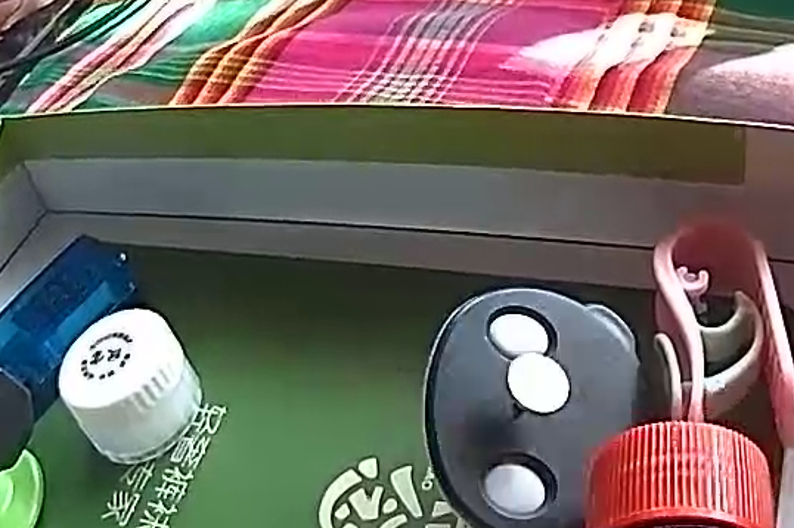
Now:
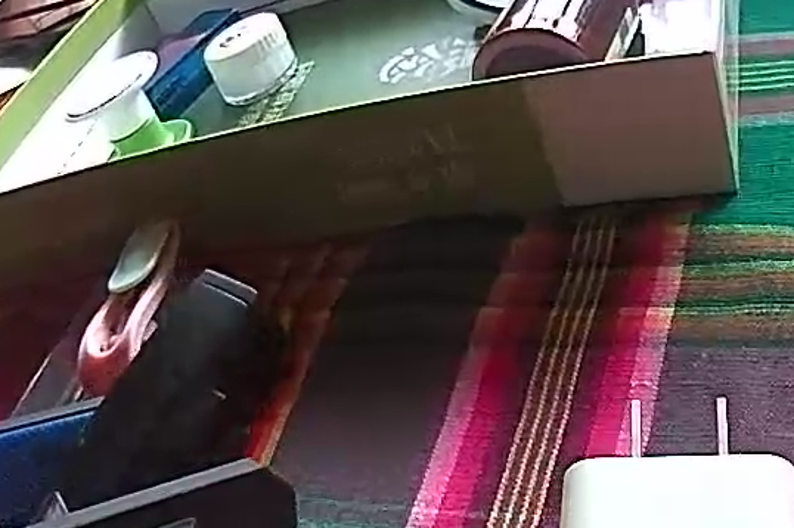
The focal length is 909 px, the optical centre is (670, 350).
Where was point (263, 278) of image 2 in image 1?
out of view
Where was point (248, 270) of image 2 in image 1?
out of view
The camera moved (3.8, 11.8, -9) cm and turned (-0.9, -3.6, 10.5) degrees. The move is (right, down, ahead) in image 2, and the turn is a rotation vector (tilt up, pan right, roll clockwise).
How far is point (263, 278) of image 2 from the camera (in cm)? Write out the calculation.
Match in image 1: out of view, so can't triangulate
Estimated depth ≈ 20.3 cm
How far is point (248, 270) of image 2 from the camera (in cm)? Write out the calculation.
Match in image 1: out of view, so can't triangulate
Estimated depth ≈ 20.6 cm
